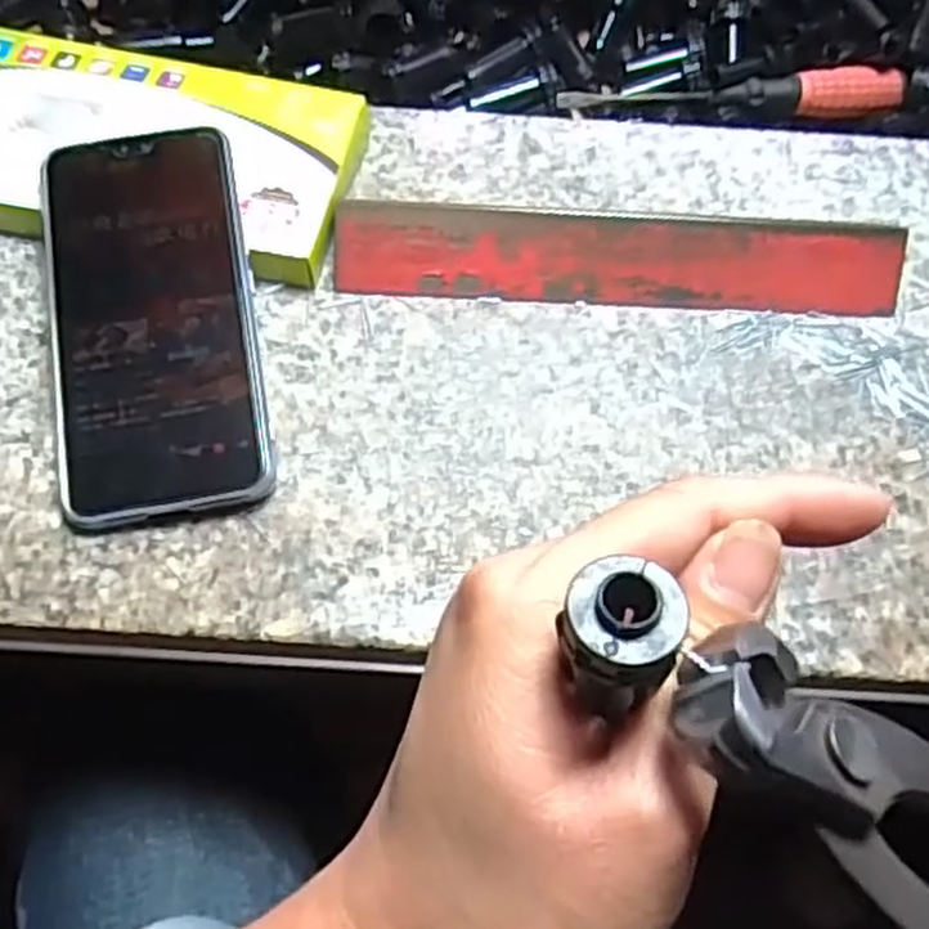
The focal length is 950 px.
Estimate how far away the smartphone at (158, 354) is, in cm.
35.9
